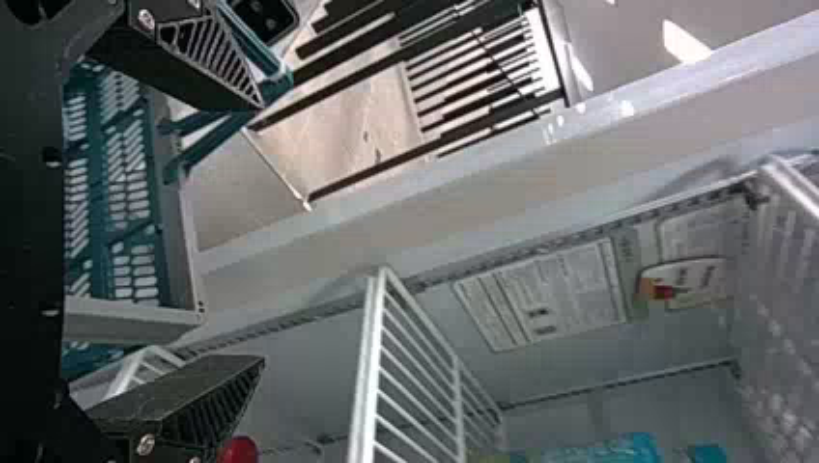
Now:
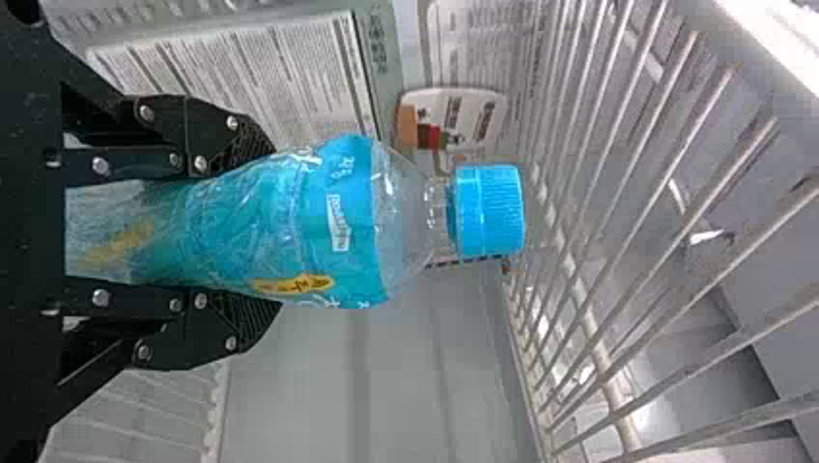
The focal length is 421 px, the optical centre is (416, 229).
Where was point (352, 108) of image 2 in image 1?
[605, 284]
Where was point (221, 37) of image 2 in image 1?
[529, 263]
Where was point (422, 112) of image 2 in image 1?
[657, 279]
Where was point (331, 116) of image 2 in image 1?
[589, 290]
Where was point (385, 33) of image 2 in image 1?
[631, 243]
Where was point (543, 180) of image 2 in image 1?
[773, 318]
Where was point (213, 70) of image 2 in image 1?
[520, 279]
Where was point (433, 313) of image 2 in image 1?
[675, 419]
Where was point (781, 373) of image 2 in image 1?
out of view
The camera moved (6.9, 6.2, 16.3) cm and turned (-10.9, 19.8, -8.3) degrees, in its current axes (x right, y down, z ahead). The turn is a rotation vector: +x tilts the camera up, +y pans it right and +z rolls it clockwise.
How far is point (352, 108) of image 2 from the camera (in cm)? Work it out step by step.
In image 1: (605, 284)
Lens distortion: small
Without the rotation = (605, 284) rotated by (10.9, -19.8, 8.3) degrees = (444, 216)
Parallax in y = 216 - 108 = 108 px
Pixels from centre = 216 - 229 = -13 px
Depth = (focal length · move down - pixels from centre · move ahead) / parallax = (421 · 6.2 - (-13) · 16.3) / 108 = (2610.2 - (-211.9)) / 108 = 2822.1 / 108 = 26.1 cm
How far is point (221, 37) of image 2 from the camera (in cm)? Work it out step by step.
In image 1: (529, 263)
Lens distortion: small
Without the rotation = (529, 263) rotated by (10.9, -19.8, 8.3) degrees = (381, 187)
Parallax in x = 381 - 221 = 160 px
Pixels from centre = 381 - 416 = -35 px
Depth = (focal length · move right - pixels from centre · move ahead) / parallax = (421 · 6.9 - (-35) · 16.3) / 160 = (2904.9 - (-570.5)) / 160 = 3475.4 / 160 = 21.7 cm
